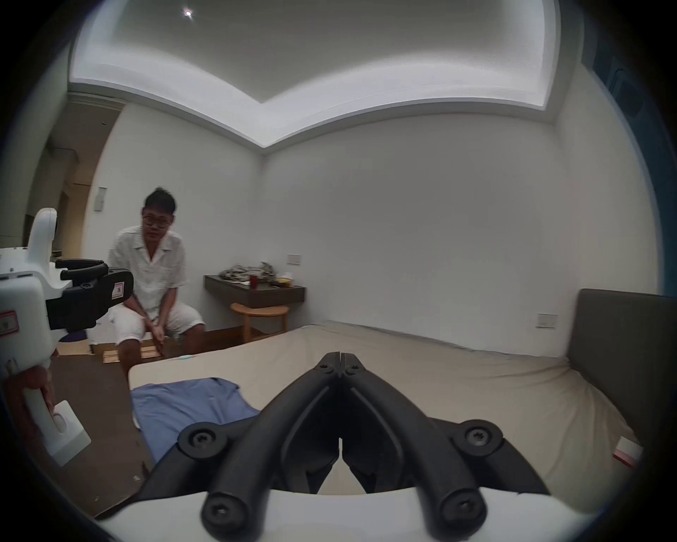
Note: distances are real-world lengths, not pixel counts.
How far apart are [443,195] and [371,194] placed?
1.910 ft

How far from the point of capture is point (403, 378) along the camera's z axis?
810mm

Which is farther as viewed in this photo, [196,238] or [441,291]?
[196,238]

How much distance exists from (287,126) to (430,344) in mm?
2734

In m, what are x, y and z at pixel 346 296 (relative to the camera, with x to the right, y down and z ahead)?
(0.072, 0.211, 1.660)

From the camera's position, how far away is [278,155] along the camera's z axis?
217.6 cm

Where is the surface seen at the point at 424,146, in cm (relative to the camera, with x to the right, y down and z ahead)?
(69.6, -101.3, 133.1)

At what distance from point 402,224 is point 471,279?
64.4 cm

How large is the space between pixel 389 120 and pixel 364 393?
2.05 metres

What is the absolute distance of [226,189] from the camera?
1964 millimetres

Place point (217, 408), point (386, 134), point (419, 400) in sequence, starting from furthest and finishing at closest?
1. point (386, 134)
2. point (419, 400)
3. point (217, 408)

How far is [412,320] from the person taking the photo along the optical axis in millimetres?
1379

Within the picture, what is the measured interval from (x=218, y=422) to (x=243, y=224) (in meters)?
2.24

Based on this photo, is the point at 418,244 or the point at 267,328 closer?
the point at 418,244

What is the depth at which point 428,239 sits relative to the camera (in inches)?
52.46

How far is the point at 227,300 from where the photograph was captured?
5.198 feet

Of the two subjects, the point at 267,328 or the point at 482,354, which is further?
the point at 267,328

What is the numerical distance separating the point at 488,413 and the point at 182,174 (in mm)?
2816

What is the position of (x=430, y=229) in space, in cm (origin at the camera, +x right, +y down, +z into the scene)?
(66.5, -29.9, 132.6)

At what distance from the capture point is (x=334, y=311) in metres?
1.72

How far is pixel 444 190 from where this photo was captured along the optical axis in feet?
4.15

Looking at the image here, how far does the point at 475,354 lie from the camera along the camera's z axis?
1.03 metres

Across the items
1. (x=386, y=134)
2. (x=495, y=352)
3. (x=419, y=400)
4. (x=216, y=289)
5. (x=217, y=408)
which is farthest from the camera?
(x=216, y=289)
